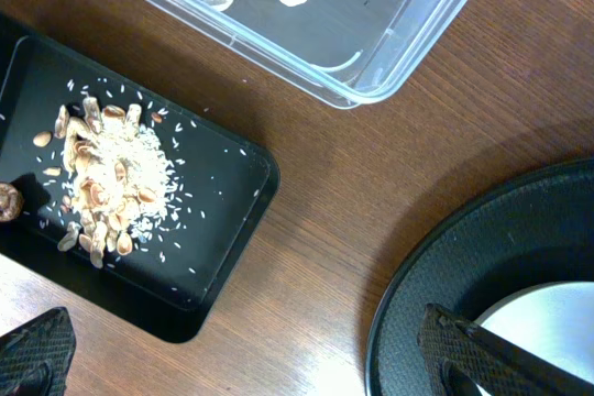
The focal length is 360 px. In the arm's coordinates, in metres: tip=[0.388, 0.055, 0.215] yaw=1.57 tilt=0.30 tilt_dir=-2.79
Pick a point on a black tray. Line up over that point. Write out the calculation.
Black tray: pixel (18, 67)
Where the gripper would land: (275, 195)
Offset right in the picture ≈ -0.226 m
Offset up in the picture ≈ 0.107 m
Picture right, in the arm's axes = (cos(yaw), sin(yaw)) = (cos(1.57), sin(1.57)) = (0.001, 1.000)
Picture up, in the arm's axes = (-sin(yaw), cos(yaw)) = (-1.000, 0.001)
Move = offset right · picture right + offset up · picture up = -0.226 · (0.001, 1.000) + 0.107 · (-1.000, 0.001) = (-0.107, -0.226) m
Goal = tip + move = (0.388, 0.055) + (-0.107, -0.226) = (0.281, -0.171) m
Distance to move = √((-0.107)² + (-0.226)²) = 0.250 m
Lined up before the move (within 0.02 m)? 0.250 ≥ 0.02, so no
